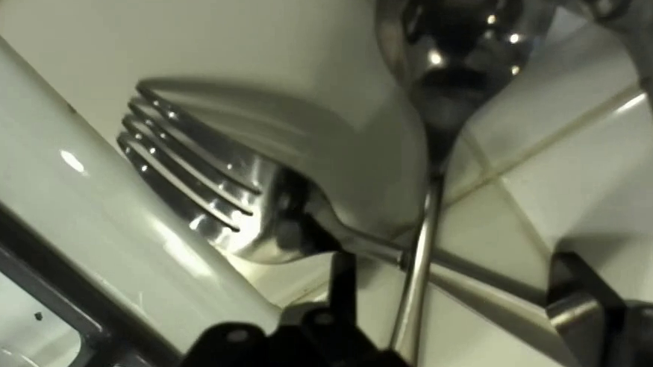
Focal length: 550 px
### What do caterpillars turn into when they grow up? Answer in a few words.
Butterflies or moths

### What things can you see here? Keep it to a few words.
A fork, a spoon-like utensil, black gripper parts

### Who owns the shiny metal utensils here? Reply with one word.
Unknown

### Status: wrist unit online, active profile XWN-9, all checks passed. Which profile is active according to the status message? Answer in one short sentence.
The active profile is XWN-9.

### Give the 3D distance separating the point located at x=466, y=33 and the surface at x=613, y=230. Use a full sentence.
The distance separating the point located at x=466, y=33 and the surface at x=613, y=230 is roughly 86 mm.

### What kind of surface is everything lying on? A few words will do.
Pale, glossy tiles

